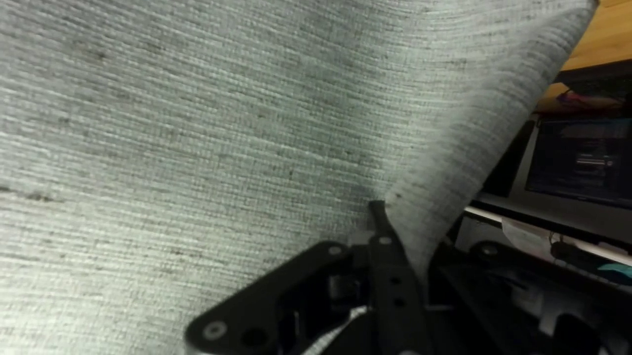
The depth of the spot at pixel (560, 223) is 136 centimeters.
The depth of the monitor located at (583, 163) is 132 centimeters.
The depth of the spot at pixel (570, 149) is 138 centimeters.
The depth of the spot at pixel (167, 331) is 16 centimeters.
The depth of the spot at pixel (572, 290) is 10 centimeters.
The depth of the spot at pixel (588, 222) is 126 centimeters.
